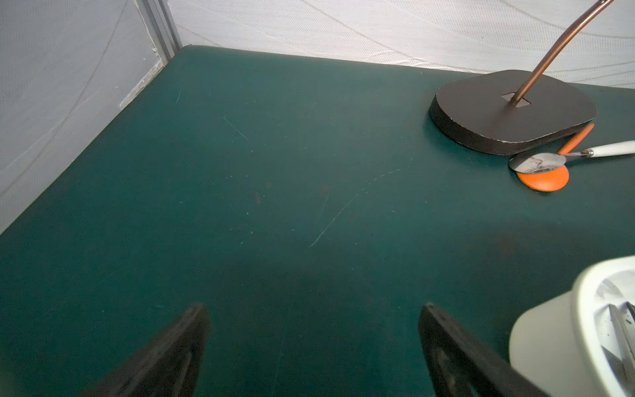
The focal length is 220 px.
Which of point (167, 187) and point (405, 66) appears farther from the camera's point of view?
point (405, 66)

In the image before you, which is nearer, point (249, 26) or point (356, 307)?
point (356, 307)

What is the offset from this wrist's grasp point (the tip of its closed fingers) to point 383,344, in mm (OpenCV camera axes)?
(43, 39, 45)

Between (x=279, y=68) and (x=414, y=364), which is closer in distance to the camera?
(x=414, y=364)

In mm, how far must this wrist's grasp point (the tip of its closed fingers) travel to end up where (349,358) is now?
63

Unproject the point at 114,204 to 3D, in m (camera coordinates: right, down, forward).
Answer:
(-0.175, 0.010, 0.193)

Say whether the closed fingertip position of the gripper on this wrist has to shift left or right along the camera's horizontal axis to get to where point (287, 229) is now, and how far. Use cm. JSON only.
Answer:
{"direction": "left", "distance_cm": 2.3}

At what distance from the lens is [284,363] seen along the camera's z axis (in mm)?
133

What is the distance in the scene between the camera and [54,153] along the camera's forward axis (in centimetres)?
24.2

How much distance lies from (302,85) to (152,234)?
25.1 cm

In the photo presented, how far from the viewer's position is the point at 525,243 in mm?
184

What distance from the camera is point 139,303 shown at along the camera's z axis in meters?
0.148

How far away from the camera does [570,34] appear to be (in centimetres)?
22.8

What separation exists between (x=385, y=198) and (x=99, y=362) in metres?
0.224

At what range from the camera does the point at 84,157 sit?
0.225 m

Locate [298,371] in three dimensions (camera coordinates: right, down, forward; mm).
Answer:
(-10, 98, 131)

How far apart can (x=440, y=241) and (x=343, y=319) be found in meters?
0.101

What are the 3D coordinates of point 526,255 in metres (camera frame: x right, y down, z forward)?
(0.170, 0.047, 0.178)

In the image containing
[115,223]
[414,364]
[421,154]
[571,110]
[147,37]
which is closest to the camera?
[414,364]

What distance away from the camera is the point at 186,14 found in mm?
357

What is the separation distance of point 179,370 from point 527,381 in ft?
0.350

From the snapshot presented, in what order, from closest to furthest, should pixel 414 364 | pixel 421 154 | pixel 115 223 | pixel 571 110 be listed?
1. pixel 414 364
2. pixel 115 223
3. pixel 421 154
4. pixel 571 110

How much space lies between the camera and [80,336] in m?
0.137

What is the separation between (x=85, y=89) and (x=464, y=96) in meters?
0.468

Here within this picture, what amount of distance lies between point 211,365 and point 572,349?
175 mm

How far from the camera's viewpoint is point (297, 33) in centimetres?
35.9

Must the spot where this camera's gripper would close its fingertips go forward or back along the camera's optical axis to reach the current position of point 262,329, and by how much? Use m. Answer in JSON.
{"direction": "forward", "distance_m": 0.047}
